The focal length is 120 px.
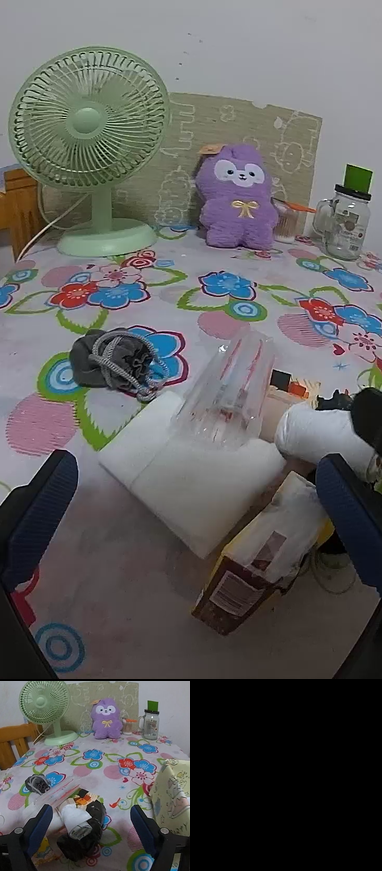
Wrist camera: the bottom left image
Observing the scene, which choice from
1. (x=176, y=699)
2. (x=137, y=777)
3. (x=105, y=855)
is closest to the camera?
(x=105, y=855)

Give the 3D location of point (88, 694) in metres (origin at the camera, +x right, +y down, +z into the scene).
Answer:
(-0.028, -0.424, 0.517)

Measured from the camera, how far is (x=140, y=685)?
0.461 metres

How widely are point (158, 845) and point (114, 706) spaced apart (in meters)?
0.577

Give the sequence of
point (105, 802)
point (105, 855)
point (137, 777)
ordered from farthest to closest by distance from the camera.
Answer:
point (137, 777) > point (105, 802) > point (105, 855)

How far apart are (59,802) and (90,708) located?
55.3 cm

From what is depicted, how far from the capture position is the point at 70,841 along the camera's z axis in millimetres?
130

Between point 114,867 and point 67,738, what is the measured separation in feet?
1.672

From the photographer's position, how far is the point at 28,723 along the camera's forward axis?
22.69 inches

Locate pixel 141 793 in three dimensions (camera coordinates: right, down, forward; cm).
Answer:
(10.5, 3.8, 25.2)

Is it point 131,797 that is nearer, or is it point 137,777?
point 131,797

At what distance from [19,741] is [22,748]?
5.7cm

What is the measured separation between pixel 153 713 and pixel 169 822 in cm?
47.5

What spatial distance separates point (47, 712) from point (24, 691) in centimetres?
14.1

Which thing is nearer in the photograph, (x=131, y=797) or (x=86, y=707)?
(x=131, y=797)

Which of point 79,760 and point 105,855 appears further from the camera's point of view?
point 79,760

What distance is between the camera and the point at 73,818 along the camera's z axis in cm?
14.2

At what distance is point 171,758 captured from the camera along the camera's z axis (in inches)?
14.41

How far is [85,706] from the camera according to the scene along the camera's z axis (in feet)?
1.830

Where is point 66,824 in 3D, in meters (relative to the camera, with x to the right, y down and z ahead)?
(-0.035, 0.061, 0.141)

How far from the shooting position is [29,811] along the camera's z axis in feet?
0.627

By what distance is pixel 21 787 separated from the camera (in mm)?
288

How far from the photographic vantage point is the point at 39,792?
247 millimetres
